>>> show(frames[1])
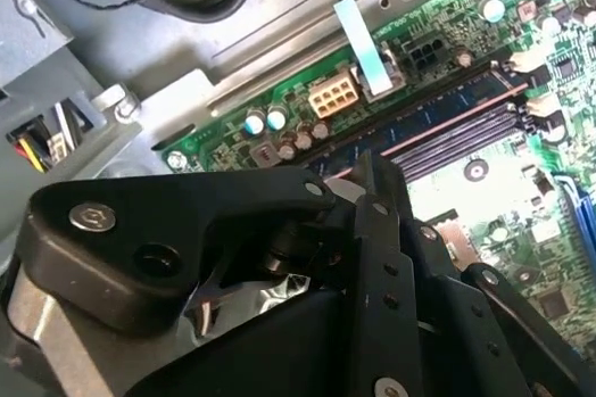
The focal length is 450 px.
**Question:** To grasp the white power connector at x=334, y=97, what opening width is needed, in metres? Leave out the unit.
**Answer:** 0.014

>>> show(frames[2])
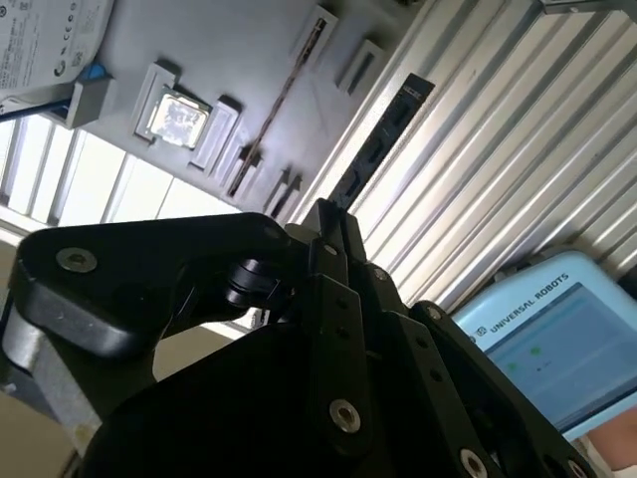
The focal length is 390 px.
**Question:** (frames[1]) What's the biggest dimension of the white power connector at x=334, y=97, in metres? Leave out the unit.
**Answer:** 0.020

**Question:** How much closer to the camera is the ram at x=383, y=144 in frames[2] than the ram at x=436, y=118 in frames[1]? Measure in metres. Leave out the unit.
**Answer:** 0.025

